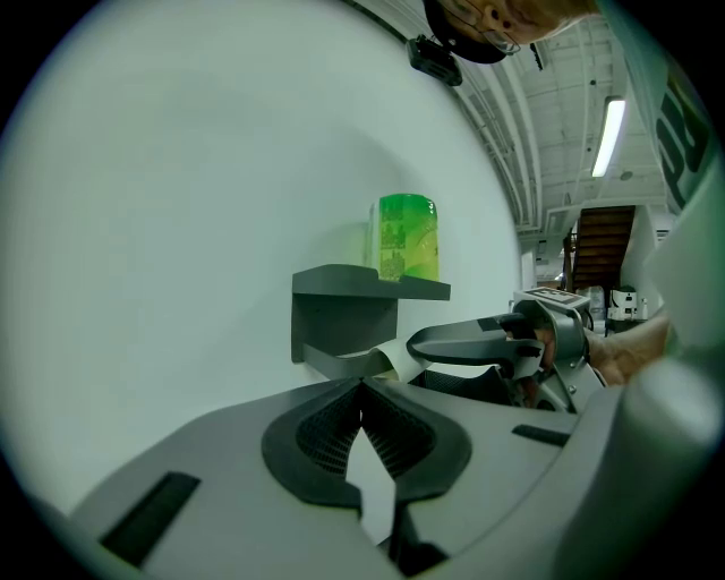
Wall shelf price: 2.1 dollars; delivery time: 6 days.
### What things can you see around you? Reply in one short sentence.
I can see a green can on a grey wall shelf, a person holding a gripper, a ceiling light and a staircase.

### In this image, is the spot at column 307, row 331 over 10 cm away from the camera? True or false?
true

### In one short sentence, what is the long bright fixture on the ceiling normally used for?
It is normally used to light up the room.

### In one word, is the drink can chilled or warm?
Unknown

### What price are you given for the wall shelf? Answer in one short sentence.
The wall shelf is priced at 2.1 dollars.

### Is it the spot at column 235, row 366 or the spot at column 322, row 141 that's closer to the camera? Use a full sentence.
Looking at the spot at column 235, row 366 and the spot at column 322, row 141, the camera sits closer to the spot at column 235, row 366.

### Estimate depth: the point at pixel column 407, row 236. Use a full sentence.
From where the picture was taken, the point at pixel column 407, row 236 is about 17 cm away.

